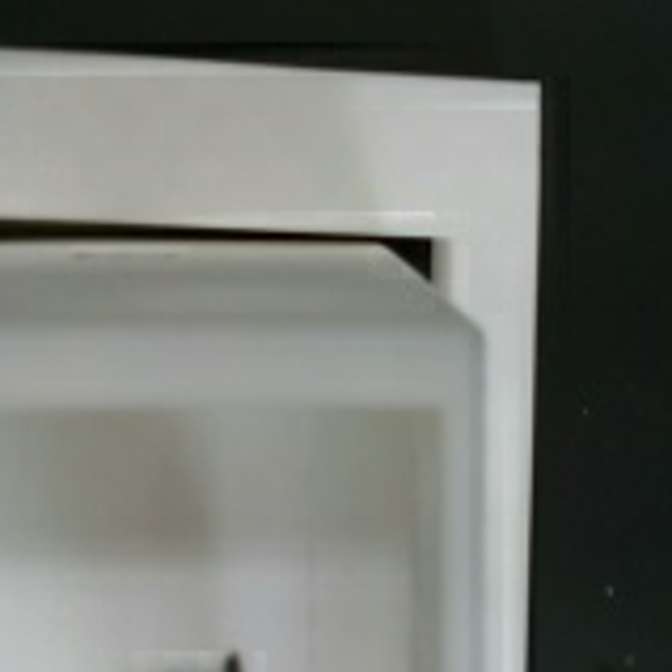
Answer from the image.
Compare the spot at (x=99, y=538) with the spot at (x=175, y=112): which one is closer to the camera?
spot at (x=175, y=112)

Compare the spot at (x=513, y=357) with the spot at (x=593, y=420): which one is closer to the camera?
spot at (x=513, y=357)

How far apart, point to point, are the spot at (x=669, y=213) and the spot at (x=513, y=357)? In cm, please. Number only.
6.1

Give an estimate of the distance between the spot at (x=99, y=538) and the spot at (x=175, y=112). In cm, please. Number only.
6.7

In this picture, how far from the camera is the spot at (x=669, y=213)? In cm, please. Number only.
18.0

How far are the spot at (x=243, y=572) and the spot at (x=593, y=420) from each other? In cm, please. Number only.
9.9

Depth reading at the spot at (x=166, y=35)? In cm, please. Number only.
17.6

